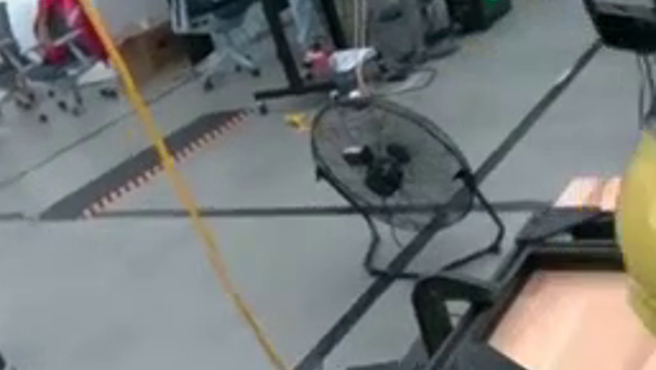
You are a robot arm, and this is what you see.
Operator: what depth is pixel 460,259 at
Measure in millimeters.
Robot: 2617 millimeters.
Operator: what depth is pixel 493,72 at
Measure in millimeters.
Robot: 4182 millimeters.
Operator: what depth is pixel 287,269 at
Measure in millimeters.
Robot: 2868 millimeters.
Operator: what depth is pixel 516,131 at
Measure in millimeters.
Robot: 3399 millimeters.
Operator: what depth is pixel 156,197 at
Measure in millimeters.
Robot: 3982 millimeters.
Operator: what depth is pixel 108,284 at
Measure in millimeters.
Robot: 3226 millimeters.
